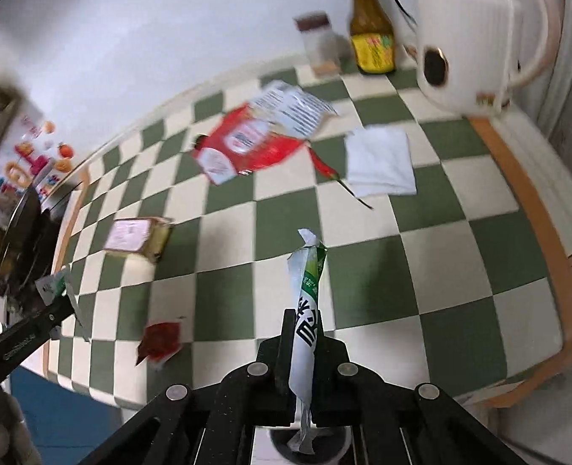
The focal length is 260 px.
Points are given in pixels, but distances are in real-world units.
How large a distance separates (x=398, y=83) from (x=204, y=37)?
339 mm

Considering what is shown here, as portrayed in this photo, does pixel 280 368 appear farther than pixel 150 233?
No

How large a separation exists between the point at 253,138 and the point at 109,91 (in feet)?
1.221

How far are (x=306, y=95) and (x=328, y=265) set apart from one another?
259 mm

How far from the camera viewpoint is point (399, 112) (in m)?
0.303

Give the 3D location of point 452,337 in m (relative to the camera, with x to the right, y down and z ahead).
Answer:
(0.133, 0.083, 0.167)

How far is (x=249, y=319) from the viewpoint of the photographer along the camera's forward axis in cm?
23.1

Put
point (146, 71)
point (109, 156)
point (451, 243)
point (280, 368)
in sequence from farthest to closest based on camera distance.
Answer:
point (109, 156) > point (146, 71) > point (451, 243) > point (280, 368)

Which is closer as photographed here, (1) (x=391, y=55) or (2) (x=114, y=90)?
(1) (x=391, y=55)

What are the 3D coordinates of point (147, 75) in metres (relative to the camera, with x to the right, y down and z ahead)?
(-0.274, -0.312, 0.395)

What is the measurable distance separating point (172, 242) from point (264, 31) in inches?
15.08

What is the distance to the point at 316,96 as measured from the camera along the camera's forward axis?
368 millimetres

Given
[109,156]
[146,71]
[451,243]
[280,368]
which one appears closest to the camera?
[280,368]

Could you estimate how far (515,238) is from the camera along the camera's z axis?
0.181m

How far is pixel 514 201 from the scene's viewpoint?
19.7cm

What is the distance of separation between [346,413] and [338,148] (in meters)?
0.288

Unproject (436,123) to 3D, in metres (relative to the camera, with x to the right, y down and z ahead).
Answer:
(0.189, -0.143, 0.275)

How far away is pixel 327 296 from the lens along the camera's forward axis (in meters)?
0.219

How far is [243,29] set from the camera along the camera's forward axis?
0.353 m

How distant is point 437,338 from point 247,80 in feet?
1.658

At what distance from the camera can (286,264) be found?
0.811ft

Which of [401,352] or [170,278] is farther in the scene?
[170,278]

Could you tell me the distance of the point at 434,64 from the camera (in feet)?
0.790
